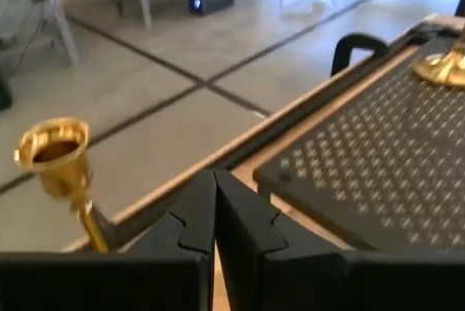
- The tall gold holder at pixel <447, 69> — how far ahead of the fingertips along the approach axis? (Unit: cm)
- Close to 22.4 cm.
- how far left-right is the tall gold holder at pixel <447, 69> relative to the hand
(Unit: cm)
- Around 24.5 cm right.
